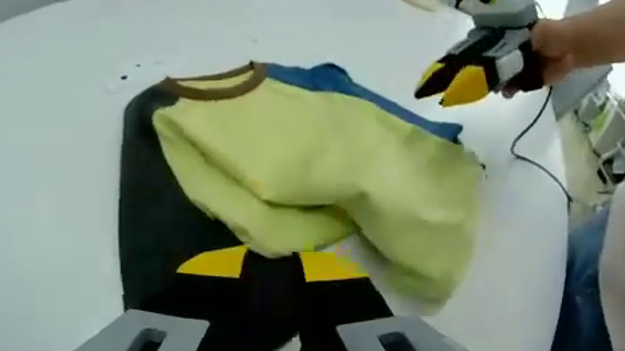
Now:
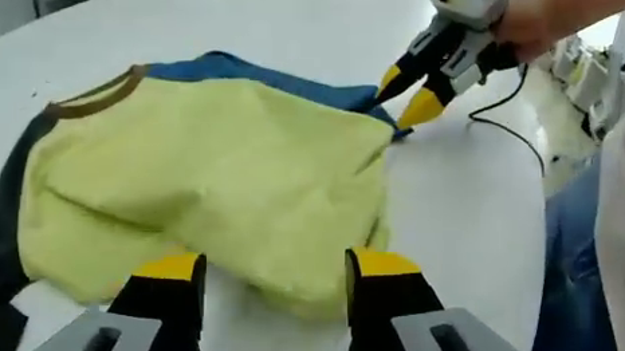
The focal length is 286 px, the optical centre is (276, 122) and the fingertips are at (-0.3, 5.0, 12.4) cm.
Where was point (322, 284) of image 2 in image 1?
[449, 275]
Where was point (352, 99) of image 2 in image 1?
[445, 133]
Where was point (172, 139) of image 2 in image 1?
[313, 143]
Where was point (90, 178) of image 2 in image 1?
[239, 160]
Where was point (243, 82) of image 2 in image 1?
[360, 101]
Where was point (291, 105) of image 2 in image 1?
[406, 128]
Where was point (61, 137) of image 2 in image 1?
[189, 115]
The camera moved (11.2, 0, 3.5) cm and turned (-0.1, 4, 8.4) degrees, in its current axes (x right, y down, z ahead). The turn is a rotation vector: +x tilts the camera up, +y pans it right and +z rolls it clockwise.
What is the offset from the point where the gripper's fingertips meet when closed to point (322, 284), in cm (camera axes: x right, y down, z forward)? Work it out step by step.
Same point in image 1: (449, 275)
Lens distortion: too large to triangulate
Estimated depth ≈ 12.5 cm
Right of the camera ≈ 2.3 cm
Down from the camera ≈ 8.1 cm
From the fingertips = (right, down, depth) - fingertips = (2.3, 8.1, 12.5) - (-0.3, 5.0, 12.4) = (2.6, 3.1, 0.1) cm
Is that point where the fingertips would close? no
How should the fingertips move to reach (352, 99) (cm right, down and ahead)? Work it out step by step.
Same point in image 1: (445, 133)
Lens distortion: too large to triangulate
Estimated depth ≈ 31.4 cm
Right of the camera ≈ 8.5 cm
Down from the camera ≈ -2.6 cm
From the fingertips = (right, down, depth) - fingertips = (8.5, -2.6, 31.4) - (-0.3, 5.0, 12.4) = (8.8, -7.6, 19.0) cm
Is that point where the fingertips would close? no
